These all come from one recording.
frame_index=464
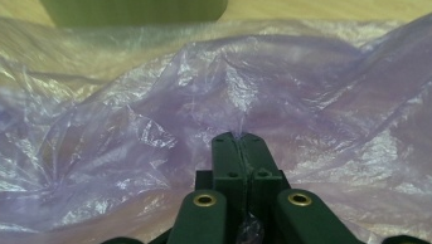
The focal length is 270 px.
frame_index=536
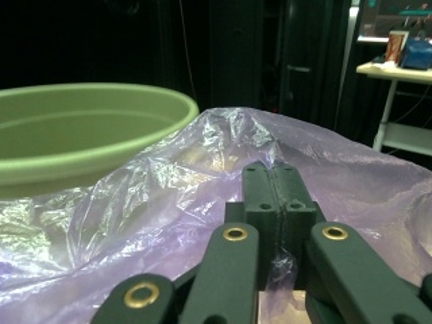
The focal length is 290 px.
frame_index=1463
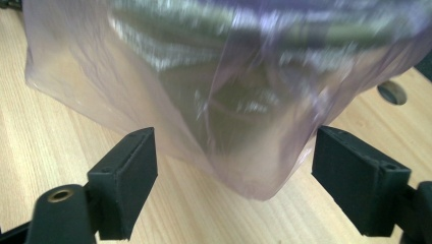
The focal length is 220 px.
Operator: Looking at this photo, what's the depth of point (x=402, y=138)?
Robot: 310 millimeters
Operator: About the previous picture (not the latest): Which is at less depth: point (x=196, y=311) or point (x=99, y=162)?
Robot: Point (x=196, y=311)
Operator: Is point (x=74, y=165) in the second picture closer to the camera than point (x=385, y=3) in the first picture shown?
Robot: Yes
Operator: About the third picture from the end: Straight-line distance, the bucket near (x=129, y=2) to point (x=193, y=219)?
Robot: 193 millimeters
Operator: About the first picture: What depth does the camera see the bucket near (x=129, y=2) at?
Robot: 208 millimeters
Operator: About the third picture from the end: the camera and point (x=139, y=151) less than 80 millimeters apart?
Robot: No
